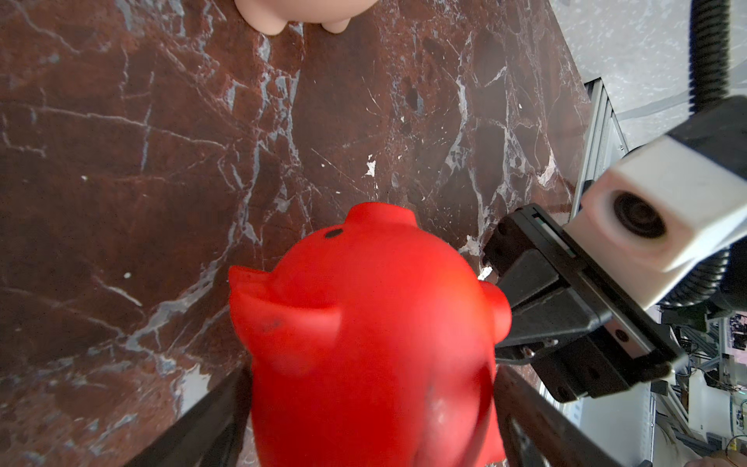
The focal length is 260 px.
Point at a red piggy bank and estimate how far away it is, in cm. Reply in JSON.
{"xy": [372, 325], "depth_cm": 7.2}
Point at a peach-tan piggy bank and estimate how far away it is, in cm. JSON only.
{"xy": [268, 15], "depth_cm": 14.2}
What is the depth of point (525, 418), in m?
0.074
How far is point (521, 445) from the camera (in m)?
0.080
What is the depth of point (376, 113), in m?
0.195
